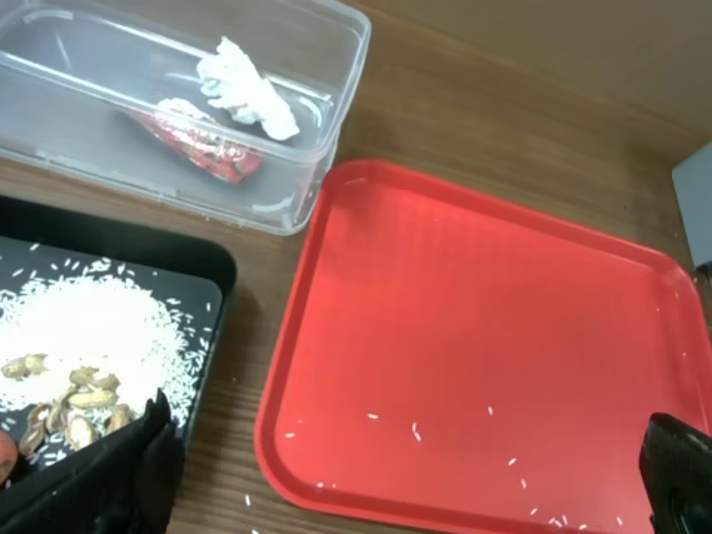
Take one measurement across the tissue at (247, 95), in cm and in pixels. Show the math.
True span ≈ 4.3 cm
Edges: (229, 111), (265, 80)
Span in the image = √((265 - 229)² + (111 - 80)²) = 48 px
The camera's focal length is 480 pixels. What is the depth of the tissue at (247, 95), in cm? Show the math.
Depth = focal length × true span / span in the image = 480 × 4.3 / 48 = 43.0 cm
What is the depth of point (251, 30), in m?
0.441
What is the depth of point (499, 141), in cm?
55.3
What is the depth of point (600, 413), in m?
0.414
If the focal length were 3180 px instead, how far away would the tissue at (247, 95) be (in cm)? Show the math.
Depth = focal length × true span / span in the image = 3180 × 4.3 / 48 = 284.9 cm
